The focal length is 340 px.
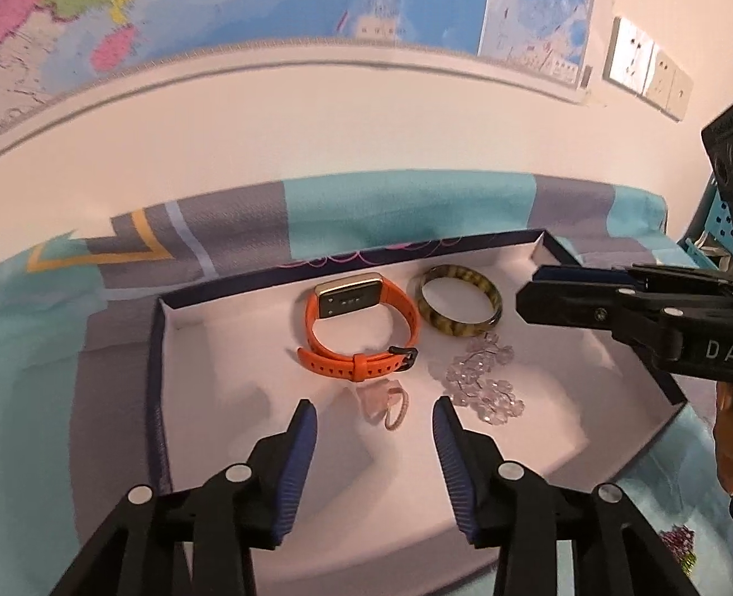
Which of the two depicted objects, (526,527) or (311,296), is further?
(311,296)

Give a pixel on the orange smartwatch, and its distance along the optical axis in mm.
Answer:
[356,330], 207 mm

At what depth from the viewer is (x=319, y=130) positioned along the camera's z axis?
24.1 cm

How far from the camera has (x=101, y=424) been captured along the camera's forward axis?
14.3cm

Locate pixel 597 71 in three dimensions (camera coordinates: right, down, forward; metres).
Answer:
(0.248, -0.255, 0.250)

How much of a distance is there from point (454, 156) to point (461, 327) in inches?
6.82

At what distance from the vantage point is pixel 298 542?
4.74 inches

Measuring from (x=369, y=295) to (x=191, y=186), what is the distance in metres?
0.164

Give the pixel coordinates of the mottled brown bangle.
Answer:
(459, 304)

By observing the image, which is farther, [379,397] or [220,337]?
[220,337]

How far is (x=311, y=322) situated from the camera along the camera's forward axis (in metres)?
0.193

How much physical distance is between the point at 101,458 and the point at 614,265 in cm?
45.2

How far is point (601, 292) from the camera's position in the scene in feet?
0.372

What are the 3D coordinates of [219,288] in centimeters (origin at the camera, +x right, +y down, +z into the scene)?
(-8.8, -0.7, 19.3)

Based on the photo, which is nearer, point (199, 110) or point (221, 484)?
point (221, 484)

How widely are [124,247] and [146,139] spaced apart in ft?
0.281

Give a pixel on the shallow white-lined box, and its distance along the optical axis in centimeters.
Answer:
(168, 362), 16.8 centimeters

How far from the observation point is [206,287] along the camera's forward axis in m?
0.189

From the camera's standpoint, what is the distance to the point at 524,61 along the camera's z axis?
235 millimetres

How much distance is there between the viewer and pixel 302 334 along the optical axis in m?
0.201
